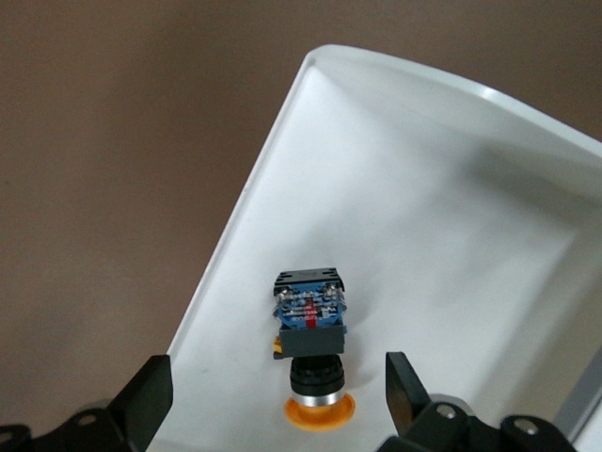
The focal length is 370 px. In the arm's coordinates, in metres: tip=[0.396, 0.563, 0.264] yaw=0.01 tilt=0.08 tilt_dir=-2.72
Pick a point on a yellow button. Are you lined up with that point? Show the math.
Yellow button: pixel (312, 325)
Spot straight below the gripper: (288, 321)
Offset right in the image ≈ 0.013 m
Offset up in the image ≈ -0.002 m
Image right, in the arm's axes = (cos(yaw), sin(yaw)) = (cos(0.01), sin(0.01)) = (1.000, 0.010)
Image up, in the arm's axes = (-sin(yaw), cos(yaw)) = (-0.010, 1.000)
Move = offset right × image right + offset up × image up = 0.013 × (1.000, 0.010) + (-0.002) × (-0.010, 1.000) = (0.013, -0.002) m
Target = tip + move = (0.396, 0.563) + (0.013, -0.002) = (0.409, 0.561) m
Distance to move = √(0.013² + (-0.002)²) = 0.013 m
Lined up (within 0.02 m)? 0.013 < 0.02, so yes
